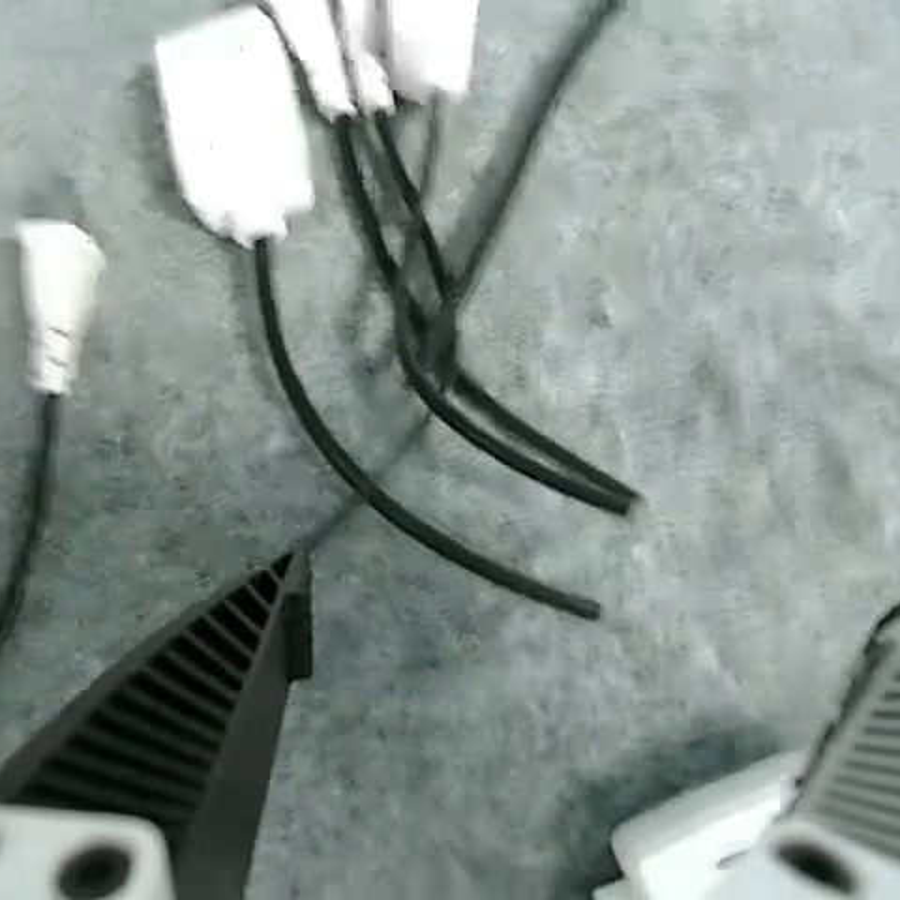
object width the small white plug (cm) = 1.8
measured distance the white socket block at (233, 122) to the small white plug at (57, 302) (cm) = 5.9
real length of the small white plug (cm) = 3.6
depth of the small white plug (cm) = 19.7
